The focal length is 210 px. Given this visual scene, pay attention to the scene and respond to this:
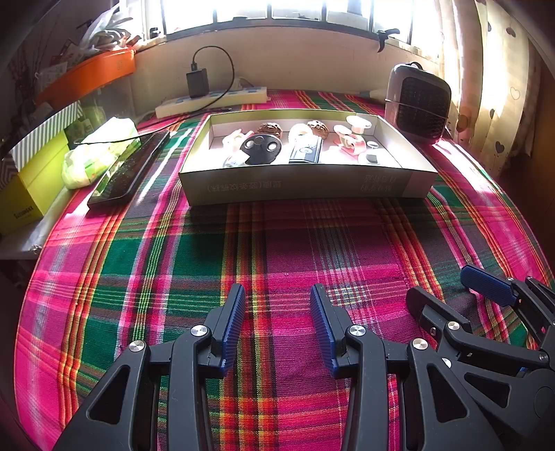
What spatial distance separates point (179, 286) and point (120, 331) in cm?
5.7

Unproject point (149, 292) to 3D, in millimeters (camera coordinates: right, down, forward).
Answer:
(-89, 40, 127)

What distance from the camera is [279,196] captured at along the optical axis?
0.18 metres

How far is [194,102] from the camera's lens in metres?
0.37

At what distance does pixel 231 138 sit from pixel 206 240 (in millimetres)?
136

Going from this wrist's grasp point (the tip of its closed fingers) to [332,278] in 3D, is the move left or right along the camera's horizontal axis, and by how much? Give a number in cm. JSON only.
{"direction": "right", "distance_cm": 3.7}

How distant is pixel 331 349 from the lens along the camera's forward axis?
7.1 centimetres

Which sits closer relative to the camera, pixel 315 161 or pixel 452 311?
pixel 452 311

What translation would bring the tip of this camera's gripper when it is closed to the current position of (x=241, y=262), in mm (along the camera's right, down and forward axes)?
(-24, -16, 13)

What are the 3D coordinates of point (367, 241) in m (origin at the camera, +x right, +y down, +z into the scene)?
(0.069, 0.005, 0.155)

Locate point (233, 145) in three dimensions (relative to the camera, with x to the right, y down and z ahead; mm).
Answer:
(-48, -100, 218)

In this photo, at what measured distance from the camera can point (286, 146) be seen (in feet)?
0.80

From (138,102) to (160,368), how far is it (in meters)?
0.67

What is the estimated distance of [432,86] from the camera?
0.675 ft

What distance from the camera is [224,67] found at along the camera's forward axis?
0.42 m

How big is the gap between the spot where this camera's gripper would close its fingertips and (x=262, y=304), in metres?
0.01

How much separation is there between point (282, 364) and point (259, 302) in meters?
0.04

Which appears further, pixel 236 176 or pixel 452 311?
pixel 236 176

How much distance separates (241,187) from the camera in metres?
0.17

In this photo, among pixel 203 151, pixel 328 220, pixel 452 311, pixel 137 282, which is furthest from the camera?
pixel 203 151

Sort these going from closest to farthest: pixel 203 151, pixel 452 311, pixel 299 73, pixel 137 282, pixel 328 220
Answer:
pixel 452 311
pixel 137 282
pixel 328 220
pixel 203 151
pixel 299 73

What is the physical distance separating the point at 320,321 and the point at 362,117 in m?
0.29

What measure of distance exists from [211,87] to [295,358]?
1.982 ft

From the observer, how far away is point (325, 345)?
79mm

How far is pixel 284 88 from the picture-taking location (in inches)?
18.90

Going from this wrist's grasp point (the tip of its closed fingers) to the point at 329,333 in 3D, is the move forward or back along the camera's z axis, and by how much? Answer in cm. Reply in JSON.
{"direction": "back", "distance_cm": 5.3}

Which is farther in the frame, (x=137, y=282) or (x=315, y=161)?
(x=315, y=161)
